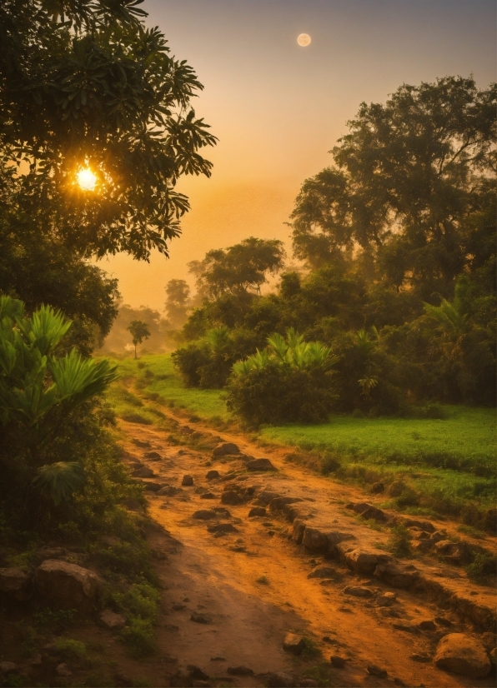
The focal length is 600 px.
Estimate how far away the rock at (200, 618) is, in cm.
620.7
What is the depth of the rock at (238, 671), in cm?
513.3
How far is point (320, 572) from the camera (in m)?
7.81
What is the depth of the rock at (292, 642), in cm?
566.0
